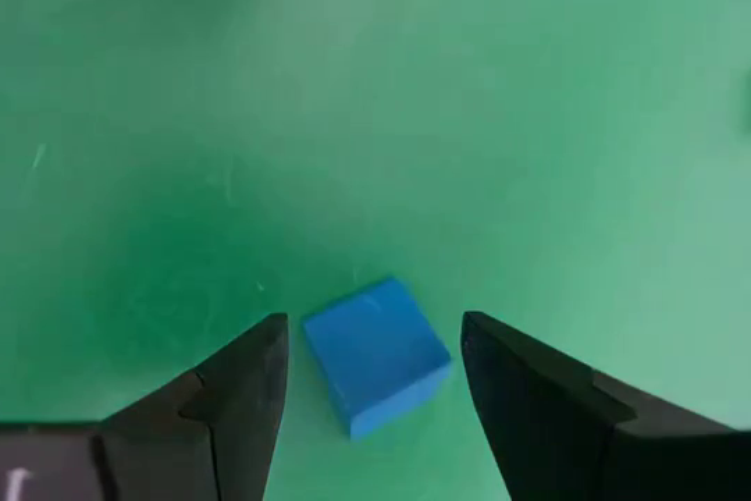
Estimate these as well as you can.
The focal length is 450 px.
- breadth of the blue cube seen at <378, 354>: 3.2 cm
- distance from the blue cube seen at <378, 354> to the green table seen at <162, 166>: 7.3 cm
